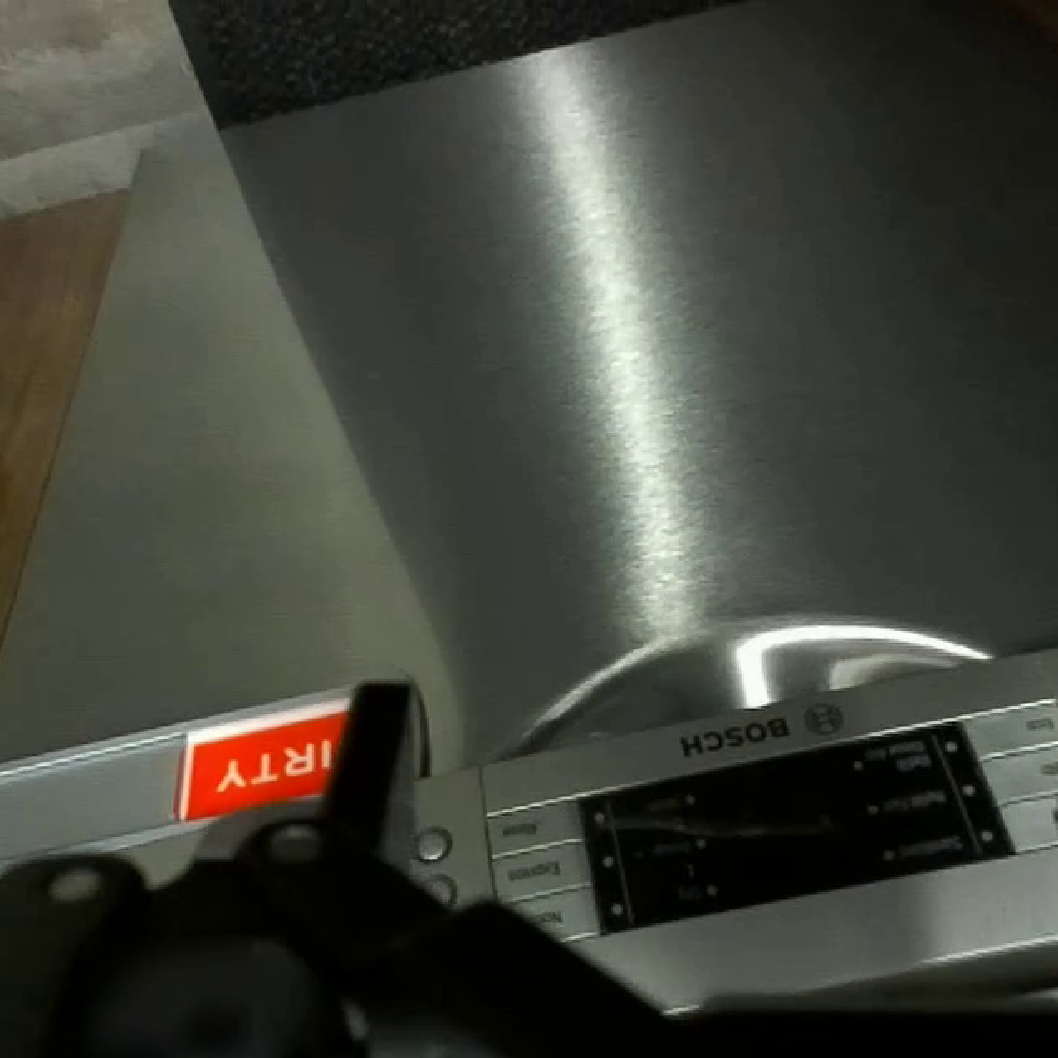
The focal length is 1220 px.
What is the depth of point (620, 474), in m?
0.513
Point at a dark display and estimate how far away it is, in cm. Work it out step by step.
Pixel: (866, 811)
Opposite edges: (589, 865), (984, 788)
Size in the image = sqrt((984 - 589)^2 + (865 - 788)^2) = 402 px
Physical size ≈ 11.9 cm
Distance from the camera = focal length * physical size / size in the image = 1220 * 11.9 / 402 = 36.1 cm
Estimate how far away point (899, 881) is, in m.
0.348
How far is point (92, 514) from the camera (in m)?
0.565
